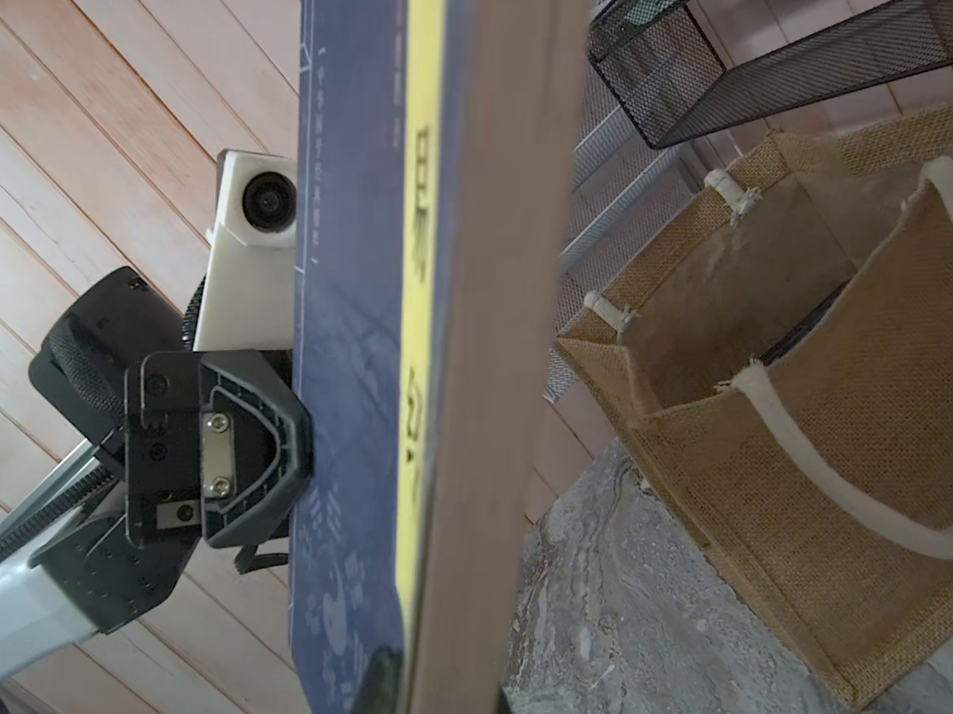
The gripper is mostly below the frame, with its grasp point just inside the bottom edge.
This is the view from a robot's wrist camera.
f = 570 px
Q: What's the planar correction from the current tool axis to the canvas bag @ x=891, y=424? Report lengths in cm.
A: right by 25.8, then down by 9.3
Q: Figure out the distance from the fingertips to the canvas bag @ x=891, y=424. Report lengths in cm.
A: 34.9
